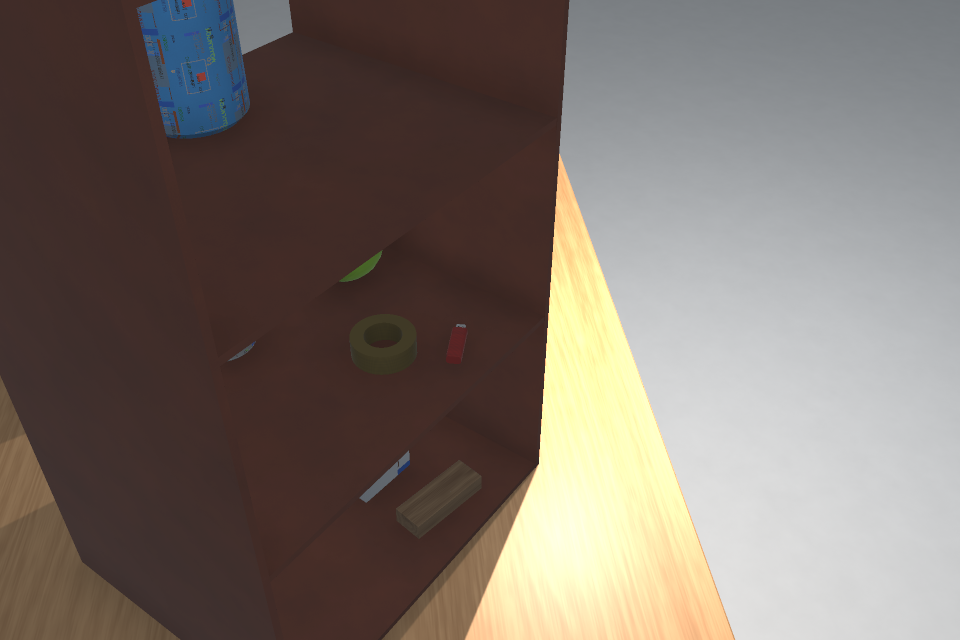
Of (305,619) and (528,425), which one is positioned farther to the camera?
(528,425)

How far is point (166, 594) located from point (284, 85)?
16.36 inches

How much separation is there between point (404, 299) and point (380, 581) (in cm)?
25.2

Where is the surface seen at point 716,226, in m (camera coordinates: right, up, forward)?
(0.616, 0.244, 2.427)

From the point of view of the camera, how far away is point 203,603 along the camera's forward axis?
69.9 cm

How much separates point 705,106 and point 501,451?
7.454ft

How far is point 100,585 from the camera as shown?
0.83 m

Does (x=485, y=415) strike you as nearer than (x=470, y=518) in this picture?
No

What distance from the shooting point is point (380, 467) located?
0.68 metres

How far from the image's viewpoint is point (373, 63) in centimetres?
76.6

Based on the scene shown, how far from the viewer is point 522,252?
0.79 metres

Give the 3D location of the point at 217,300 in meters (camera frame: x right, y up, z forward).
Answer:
(-0.147, 0.011, 0.522)

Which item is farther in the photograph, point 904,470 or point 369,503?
point 904,470

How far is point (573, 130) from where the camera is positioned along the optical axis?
2828 mm

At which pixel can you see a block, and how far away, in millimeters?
(438, 499), 876 millimeters

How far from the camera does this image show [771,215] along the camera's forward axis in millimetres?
2468

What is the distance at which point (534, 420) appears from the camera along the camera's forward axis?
0.90 metres

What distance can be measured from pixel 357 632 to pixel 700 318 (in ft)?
4.92
